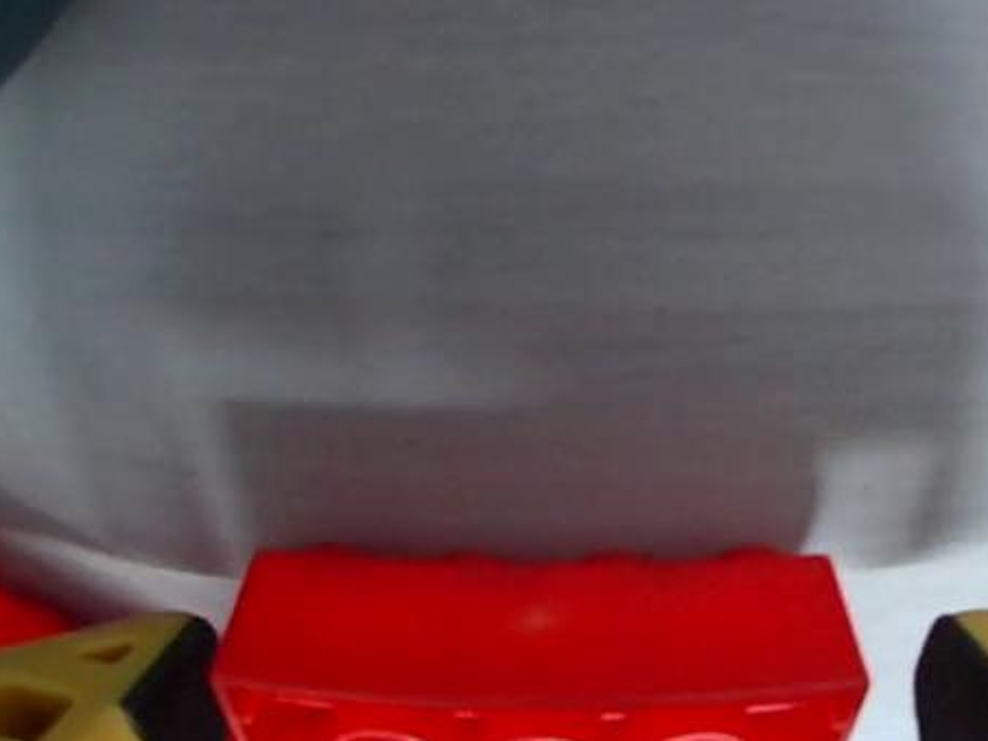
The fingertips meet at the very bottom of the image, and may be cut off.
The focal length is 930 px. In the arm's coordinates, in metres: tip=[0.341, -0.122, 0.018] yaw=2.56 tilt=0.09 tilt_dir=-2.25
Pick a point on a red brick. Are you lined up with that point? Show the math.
Red brick: pixel (538, 637)
Where the gripper would land: (564, 694)
Error right in the picture ≈ -0.004 m
Error up in the picture ≈ 0.013 m
Picture right, in the arm's axes = (cos(yaw), sin(yaw)) = (cos(2.56), sin(2.56)) = (-0.836, 0.549)
Picture up, in the arm's axes = (-sin(yaw), cos(yaw)) = (-0.549, -0.836)
Move = error right * picture right + error up * picture up = -0.004 * (-0.836, 0.549) + 0.013 * (-0.549, -0.836) = (-0.004, -0.013) m
Goal = tip + move = (0.341, -0.122) + (-0.004, -0.013) = (0.337, -0.135) m
Length of the move = sqrt((-0.004)^2 + (-0.013)^2) = 0.014 m
Lined up (within 0.02 m)? 0.014 < 0.02, so yes
